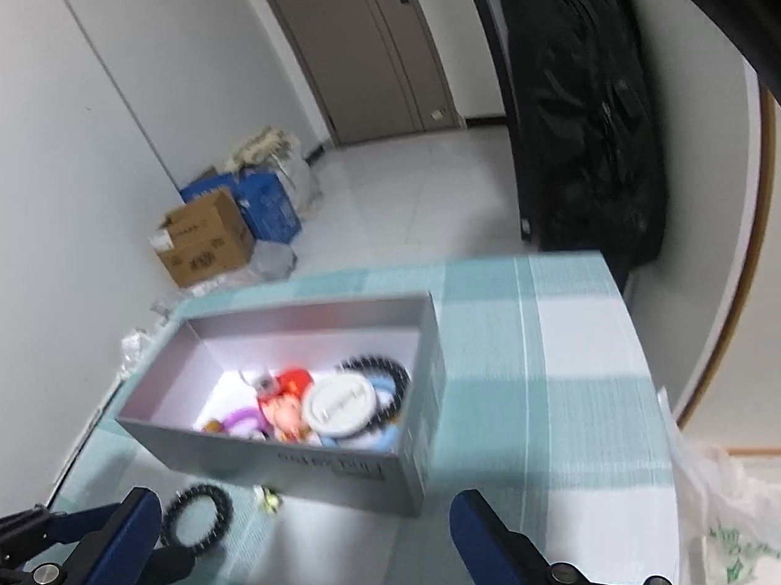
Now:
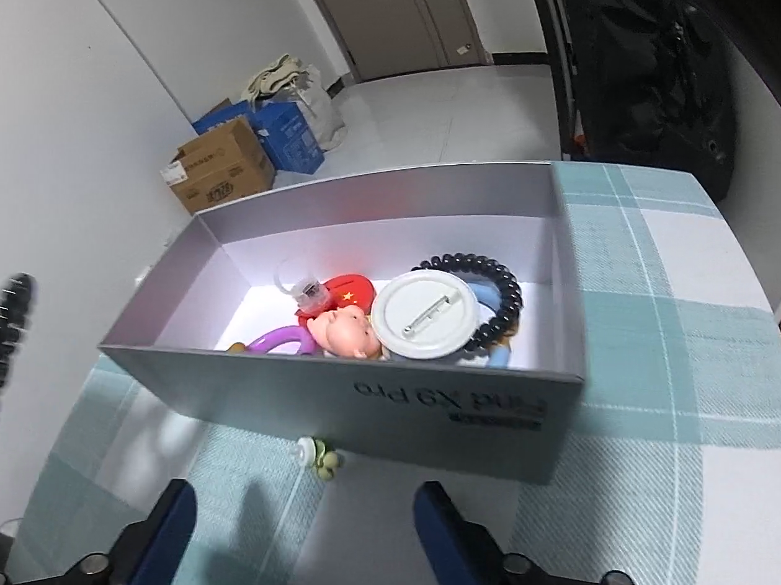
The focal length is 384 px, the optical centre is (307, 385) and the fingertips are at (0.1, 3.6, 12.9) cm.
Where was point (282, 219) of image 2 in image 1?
[247, 325]
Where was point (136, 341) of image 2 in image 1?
[139, 416]
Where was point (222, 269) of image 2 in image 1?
[202, 359]
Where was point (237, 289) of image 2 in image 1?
[214, 374]
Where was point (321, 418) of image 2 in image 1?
[267, 474]
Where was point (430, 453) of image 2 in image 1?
[337, 497]
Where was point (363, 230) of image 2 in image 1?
[304, 337]
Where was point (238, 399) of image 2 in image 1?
[210, 460]
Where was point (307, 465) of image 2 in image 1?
[259, 506]
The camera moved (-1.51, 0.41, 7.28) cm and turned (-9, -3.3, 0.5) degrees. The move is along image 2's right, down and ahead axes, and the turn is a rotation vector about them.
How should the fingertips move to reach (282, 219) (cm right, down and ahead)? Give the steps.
In image 1: (247, 325)
Lens distortion: too large to triangulate
Estimated depth ≈ 18.0 cm
Right of the camera ≈ -1.3 cm
Down from the camera ≈ -8.4 cm
Offset = (right, down, depth) − fingertips = (-1.3, -8.4, 18.0) − (0.1, 3.6, 12.9) = (-1.4, -12.0, 5.1) cm
Is that point where the fingertips would close? no
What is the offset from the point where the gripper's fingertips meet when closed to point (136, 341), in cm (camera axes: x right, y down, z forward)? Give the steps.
In image 1: (139, 416)
Lens distortion: too large to triangulate
Estimated depth ≈ 17.4 cm
Right of the camera ≈ -8.4 cm
Down from the camera ≈ -2.2 cm
Offset = (right, down, depth) − fingertips = (-8.4, -2.2, 17.4) − (0.1, 3.6, 12.9) = (-8.5, -5.8, 4.5) cm
Is that point where the fingertips would close? no
